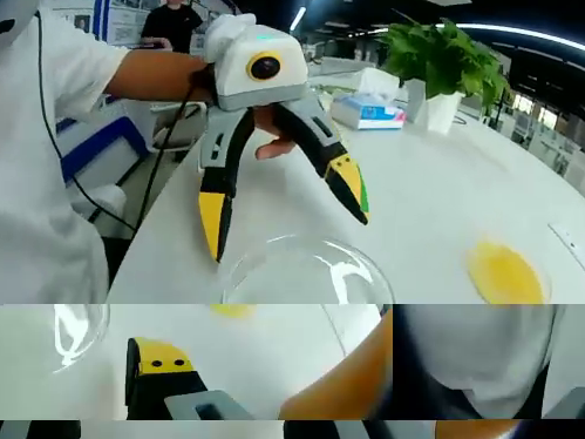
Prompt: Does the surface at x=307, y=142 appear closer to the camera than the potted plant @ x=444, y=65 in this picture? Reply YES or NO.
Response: YES

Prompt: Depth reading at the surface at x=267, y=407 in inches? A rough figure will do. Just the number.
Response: 4

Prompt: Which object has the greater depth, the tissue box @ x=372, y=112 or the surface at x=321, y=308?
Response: tissue box @ x=372, y=112

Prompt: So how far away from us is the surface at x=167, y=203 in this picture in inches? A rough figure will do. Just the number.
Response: 10

